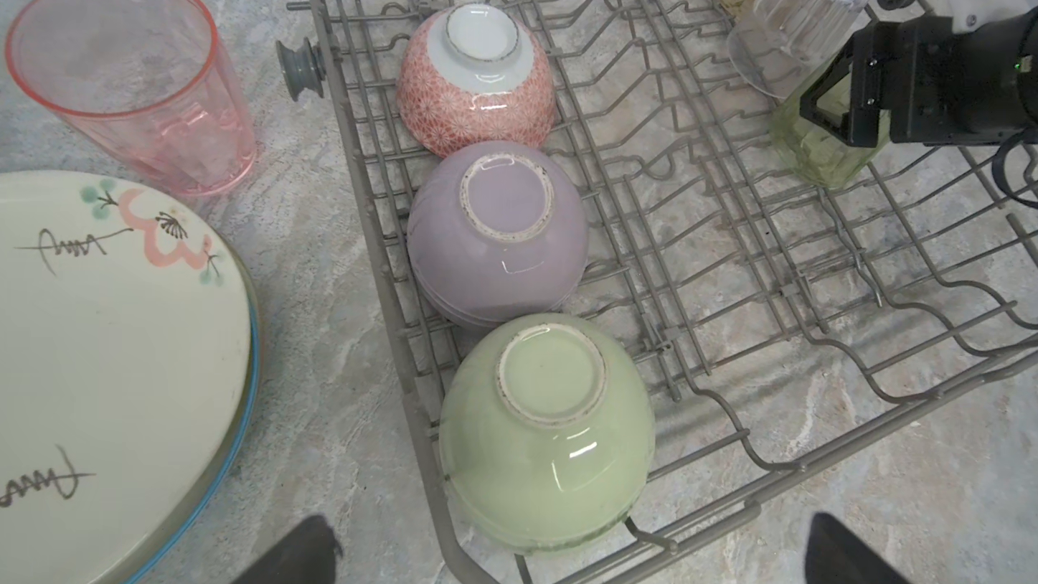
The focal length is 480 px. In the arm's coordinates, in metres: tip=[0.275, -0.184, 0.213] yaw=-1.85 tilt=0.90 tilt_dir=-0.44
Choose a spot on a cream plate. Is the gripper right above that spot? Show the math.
Cream plate: pixel (41, 359)
Going straight down, the gripper lands at: (504, 518)
Error right in the image ≈ -0.222 m
Error up in the image ≈ 0.065 m
Image right, in the arm's axes = (cos(yaw), sin(yaw)) = (cos(-1.85), sin(-1.85)) = (-0.276, -0.961)
Image up, in the arm's axes = (-sin(yaw), cos(yaw)) = (0.961, -0.276)
Move = error right × image right + error up × image up = -0.222 × (-0.276, -0.961) + 0.065 × (0.961, -0.276) = (0.124, 0.195) m
New position = tip + move = (0.275, -0.184) + (0.124, 0.195) = (0.399, 0.011) m
Length of the move = √(0.124² + 0.195²) = 0.231 m
Lined up (within 0.02 m)? 0.231 ≥ 0.02, so no
